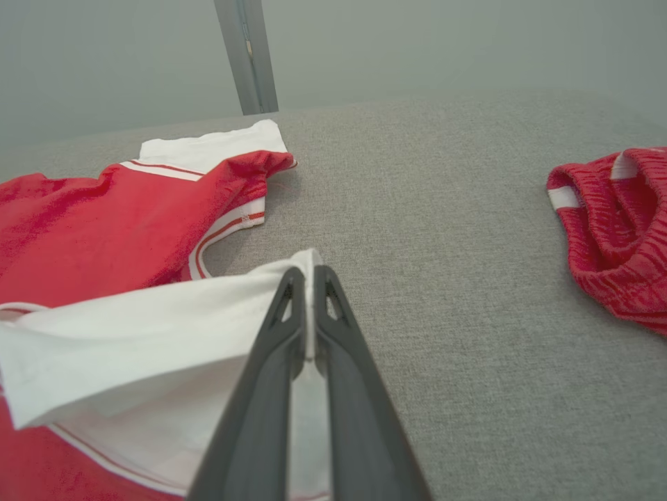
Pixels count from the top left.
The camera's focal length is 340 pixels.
Let me check the distance from the spot at pixel <12, 294> to the spot at pixel <511, 351>. Report lengths in millimetres.
Best guess: 291 millimetres.

Determine the distance from the spot at pixel <470, 376> to the spot at pixel <486, 224>. Report lengths in millimetres.
I get 106 millimetres.

how far is it the spot at pixel <393, 227> to the spot at pixel <389, 261>
Report lengths in millimetres.
Just about 31 millimetres.

depth from camera for the spot at pixel <12, 294>
Report lengths in millimetres.
Roughly 194 millimetres from the viewpoint.

Distance to the spot at pixel <325, 128> exceeds distance to the spot at pixel <486, 224> by how much? Report lengths in millimetres.
Roughly 107 millimetres farther from the camera.

Tell which is farther away: the spot at pixel <470, 376> or the spot at pixel <393, 227>.
The spot at pixel <393, 227>, it's more distant.

From the viewpoint of this shot, is the spot at pixel <389, 261> under 120 millimetres away? True or false?
False

So is the spot at pixel <511, 351> further from the camera than 120 millimetres, would you say? True or false?
True

